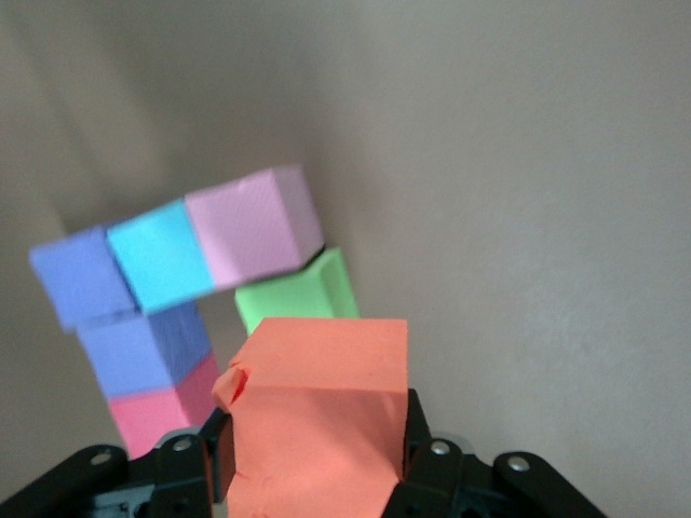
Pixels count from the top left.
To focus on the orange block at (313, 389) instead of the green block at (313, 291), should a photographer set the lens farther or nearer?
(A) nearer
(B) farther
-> (A) nearer
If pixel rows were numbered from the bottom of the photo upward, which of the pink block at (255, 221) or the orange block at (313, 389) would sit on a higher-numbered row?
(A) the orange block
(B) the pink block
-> (B) the pink block
